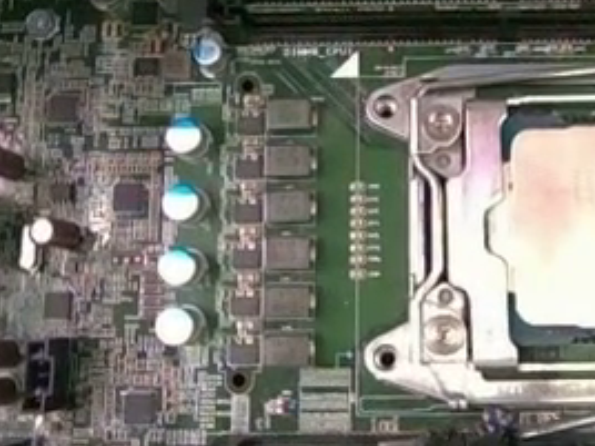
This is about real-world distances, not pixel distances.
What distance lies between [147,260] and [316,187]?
4.1 centimetres

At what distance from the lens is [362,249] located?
0.200 meters

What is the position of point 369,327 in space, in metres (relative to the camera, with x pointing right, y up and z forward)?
(0.016, -0.023, 0.198)

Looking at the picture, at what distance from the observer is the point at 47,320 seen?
0.208 m

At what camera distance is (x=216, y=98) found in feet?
0.684

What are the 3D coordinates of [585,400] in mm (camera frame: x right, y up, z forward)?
(62, -38, 189)

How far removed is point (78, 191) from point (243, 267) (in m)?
0.043

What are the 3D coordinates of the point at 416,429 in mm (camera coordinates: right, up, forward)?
(26, -44, 194)

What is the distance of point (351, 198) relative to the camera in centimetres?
20.1

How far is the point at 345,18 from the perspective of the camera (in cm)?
20.3

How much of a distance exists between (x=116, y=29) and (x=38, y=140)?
0.104 ft

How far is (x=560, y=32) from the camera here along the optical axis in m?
0.197

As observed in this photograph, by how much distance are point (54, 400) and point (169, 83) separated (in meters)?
0.074

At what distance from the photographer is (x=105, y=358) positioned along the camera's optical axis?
0.674 ft

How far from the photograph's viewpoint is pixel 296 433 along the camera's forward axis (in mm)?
196

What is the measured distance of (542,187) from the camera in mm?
189

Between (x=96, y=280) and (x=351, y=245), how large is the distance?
0.190 ft

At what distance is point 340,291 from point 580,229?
55 mm
